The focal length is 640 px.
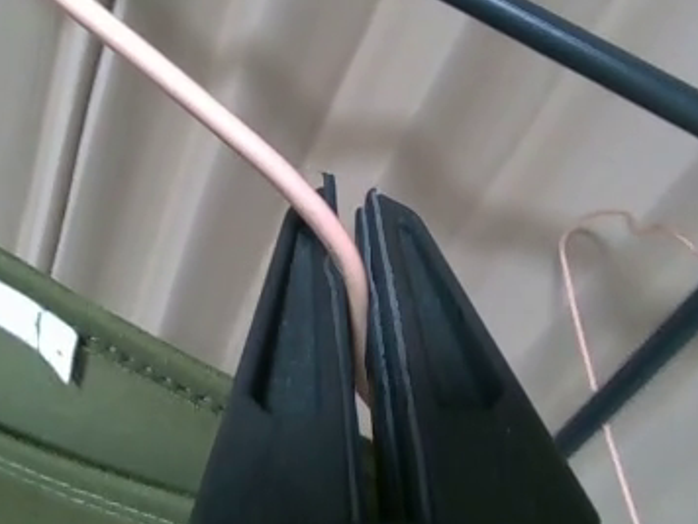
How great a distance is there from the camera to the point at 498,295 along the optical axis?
0.68m

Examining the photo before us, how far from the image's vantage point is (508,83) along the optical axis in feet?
1.86

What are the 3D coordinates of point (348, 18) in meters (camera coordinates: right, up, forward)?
(-0.001, 0.221, 0.579)

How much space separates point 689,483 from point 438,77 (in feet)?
1.71

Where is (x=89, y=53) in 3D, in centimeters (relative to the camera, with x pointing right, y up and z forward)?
(-27.6, 22.1, 65.9)

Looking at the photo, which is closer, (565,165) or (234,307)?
(565,165)

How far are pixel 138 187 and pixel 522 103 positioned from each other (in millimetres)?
439

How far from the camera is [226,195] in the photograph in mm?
716

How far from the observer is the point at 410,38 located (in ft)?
1.90

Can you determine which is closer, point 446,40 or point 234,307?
point 446,40

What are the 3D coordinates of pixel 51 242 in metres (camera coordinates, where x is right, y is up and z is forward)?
(-0.381, 0.024, 0.800)

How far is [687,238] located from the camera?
600 mm

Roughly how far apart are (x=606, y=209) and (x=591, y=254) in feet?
0.16

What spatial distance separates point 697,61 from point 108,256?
0.67m

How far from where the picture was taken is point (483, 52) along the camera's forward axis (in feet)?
1.84

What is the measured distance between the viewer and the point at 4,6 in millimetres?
647

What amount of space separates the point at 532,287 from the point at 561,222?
0.08 m

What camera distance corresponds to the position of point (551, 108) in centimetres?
56.7

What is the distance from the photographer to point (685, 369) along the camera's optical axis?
0.67 meters

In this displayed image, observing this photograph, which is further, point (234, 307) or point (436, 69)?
point (234, 307)

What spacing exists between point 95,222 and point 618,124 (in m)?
0.58
